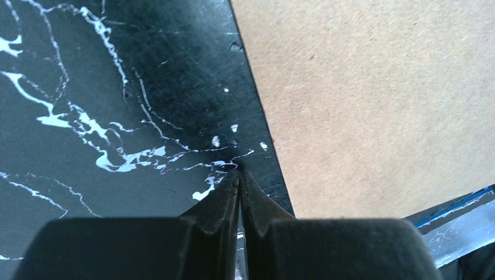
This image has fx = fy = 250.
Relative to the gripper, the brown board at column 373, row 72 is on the right.
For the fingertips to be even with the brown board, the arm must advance 23 mm.
